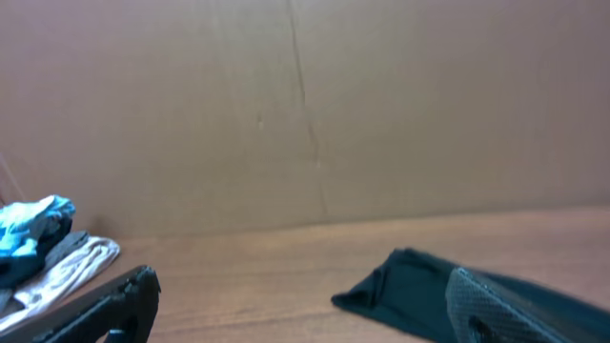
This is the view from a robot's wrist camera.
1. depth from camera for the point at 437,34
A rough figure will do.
54 centimetres
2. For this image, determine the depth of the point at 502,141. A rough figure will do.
58 centimetres
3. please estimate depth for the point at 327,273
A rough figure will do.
53 centimetres
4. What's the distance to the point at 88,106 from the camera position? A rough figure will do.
69 centimetres
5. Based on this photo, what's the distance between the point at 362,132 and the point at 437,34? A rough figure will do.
21 centimetres
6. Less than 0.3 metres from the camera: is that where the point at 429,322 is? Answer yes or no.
no
